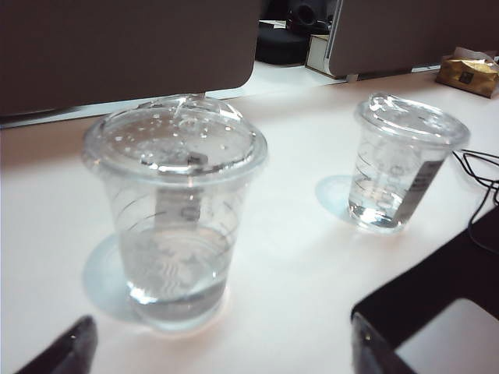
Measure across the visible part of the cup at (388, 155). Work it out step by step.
Physical span ~ 12.0 cm
Opposite edges: (348, 209), (426, 105)
Apparent span = sqrt((426 - 348)**2 + (209 - 105)**2) = 130 px
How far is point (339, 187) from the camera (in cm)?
41.0
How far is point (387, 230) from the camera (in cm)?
34.9
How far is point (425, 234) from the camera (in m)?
0.353
